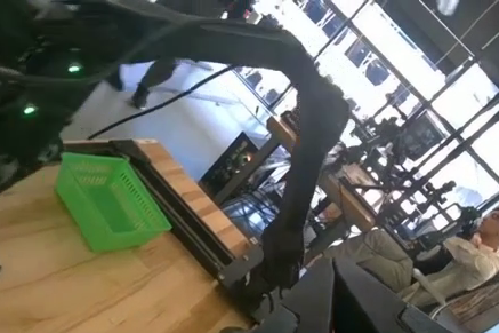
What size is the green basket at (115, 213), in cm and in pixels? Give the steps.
True size ≈ 15.5 cm
Opposite edges: (81, 155), (135, 245)
Size in the image = sqrt((135 - 81)^2 + (245 - 155)^2) = 105 px
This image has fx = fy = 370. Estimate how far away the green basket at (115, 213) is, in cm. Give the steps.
Depth = focal length * true size / size in the image = 370 * 15.5 / 105 = 54.6 cm
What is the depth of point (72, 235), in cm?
50.7
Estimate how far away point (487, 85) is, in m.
3.69
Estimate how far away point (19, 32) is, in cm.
33.7
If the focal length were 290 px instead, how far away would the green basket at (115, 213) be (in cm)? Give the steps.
Depth = focal length * true size / size in the image = 290 * 15.5 / 105 = 42.8 cm
